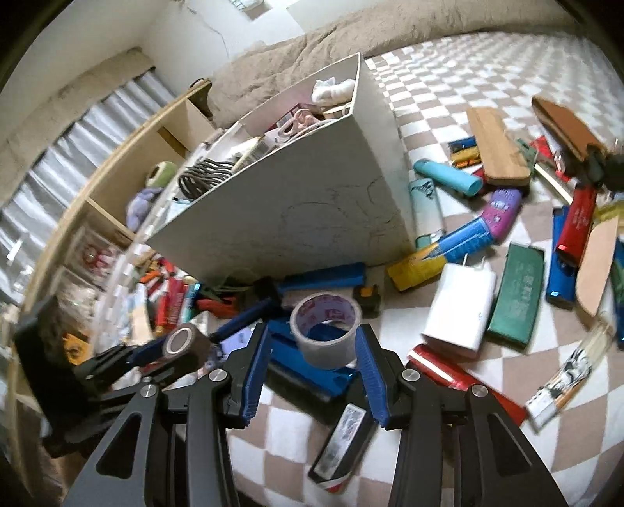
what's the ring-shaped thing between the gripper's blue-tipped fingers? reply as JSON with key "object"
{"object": "roll of tape"}

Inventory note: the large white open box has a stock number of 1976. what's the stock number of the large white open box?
1976

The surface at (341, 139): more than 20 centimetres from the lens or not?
no

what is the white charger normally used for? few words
charging electronic devices

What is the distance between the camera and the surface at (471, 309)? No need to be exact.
11 centimetres

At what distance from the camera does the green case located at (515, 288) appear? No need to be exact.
10 centimetres

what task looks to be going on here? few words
sorting small household items

